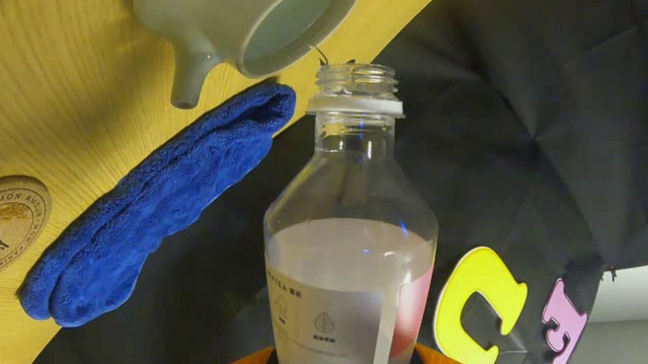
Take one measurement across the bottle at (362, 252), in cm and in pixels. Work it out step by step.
True span: about 4.9 cm
Edge pixels: (265, 258), (435, 249)
Span in pixels = sqrt((435 - 265)^2 + (258 - 249)^2) = 170 px
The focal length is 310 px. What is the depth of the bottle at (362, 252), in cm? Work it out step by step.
Depth = focal length * true span / span in pixels = 310 * 4.9 / 170 = 8.9 cm
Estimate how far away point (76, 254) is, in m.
0.203
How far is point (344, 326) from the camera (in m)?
0.083
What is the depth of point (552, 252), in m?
0.662
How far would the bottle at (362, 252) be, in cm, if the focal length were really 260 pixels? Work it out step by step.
Depth = focal length * true span / span in pixels = 260 * 4.9 / 170 = 7.5 cm
